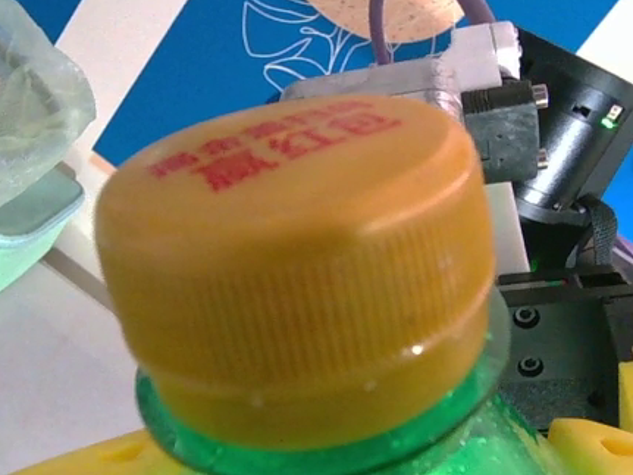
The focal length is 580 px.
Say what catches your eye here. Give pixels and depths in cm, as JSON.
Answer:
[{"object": "yellow cap", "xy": [301, 269], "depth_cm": 5.4}]

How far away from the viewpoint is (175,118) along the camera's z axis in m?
0.752

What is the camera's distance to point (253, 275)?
54 millimetres

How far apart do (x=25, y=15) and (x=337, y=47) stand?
373 mm

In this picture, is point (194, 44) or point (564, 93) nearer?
point (564, 93)

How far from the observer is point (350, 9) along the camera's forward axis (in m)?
0.690

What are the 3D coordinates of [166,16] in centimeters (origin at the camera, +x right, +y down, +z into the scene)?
(-18.4, -27.2, 72.7)

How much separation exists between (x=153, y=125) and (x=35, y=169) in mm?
468

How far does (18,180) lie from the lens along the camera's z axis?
11.72 inches

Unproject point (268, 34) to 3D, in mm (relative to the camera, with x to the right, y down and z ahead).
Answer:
(-58, -248, 712)

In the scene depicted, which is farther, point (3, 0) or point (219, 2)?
point (219, 2)

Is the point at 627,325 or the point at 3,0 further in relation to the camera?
the point at 3,0

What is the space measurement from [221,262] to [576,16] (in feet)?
2.360

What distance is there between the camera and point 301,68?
0.713 metres

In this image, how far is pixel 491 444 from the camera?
6.6 cm

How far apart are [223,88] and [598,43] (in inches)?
17.89

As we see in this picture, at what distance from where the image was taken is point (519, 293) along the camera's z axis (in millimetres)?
152

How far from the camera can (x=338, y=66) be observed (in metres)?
0.705
